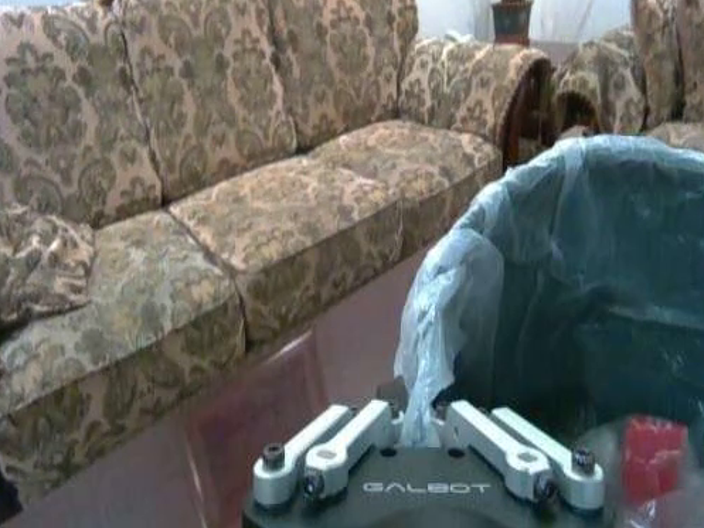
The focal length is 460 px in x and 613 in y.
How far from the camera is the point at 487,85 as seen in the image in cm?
179.9

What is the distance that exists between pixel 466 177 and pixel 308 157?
62.9 cm

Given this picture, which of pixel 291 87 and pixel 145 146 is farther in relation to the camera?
pixel 291 87

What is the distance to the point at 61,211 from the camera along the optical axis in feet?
4.804

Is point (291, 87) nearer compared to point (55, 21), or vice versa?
point (55, 21)

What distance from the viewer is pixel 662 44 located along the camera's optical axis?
162.5 cm

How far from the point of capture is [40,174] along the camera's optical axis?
56.37 inches

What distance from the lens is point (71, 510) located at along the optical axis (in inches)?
26.47

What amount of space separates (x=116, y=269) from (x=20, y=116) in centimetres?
48.8

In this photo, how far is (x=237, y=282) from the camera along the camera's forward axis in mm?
1235

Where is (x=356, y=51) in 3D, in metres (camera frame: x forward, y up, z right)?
(1.993, 0.697, 0.019)

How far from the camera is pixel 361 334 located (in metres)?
0.878

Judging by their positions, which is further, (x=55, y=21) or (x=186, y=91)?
(x=186, y=91)

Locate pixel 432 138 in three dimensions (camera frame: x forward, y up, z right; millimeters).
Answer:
(1799, 376, 320)

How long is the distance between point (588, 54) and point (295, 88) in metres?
1.165

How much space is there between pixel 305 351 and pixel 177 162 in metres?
1.029

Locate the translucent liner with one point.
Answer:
[524, 265]

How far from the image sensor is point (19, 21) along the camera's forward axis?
139.6cm
